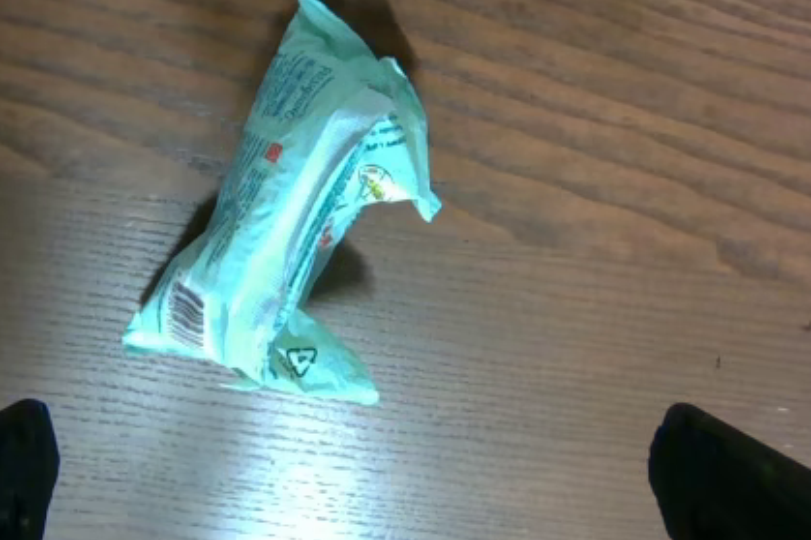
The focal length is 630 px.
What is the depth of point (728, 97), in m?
0.222
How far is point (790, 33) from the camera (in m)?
0.219
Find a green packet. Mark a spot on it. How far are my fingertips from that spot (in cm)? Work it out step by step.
Where the fingertips would meet: at (343, 440), depth ~ 9.5 cm
Green packet: at (330, 159), depth ~ 16.8 cm
Ahead = object depth - fingertip depth = 16.8 - 9.5 = 7.3 cm
Right of the fingertips ~ -0.4 cm
Down from the fingertips ~ -4.9 cm
Straight-line distance = sqrt(ahead**2 + right**2 + down**2) = sqrt(7.3**2 + (-0.4)**2 + (-4.9)**2) = 8.8 cm
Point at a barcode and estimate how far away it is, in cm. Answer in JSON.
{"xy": [182, 302], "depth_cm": 18.3}
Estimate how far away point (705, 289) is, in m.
0.238
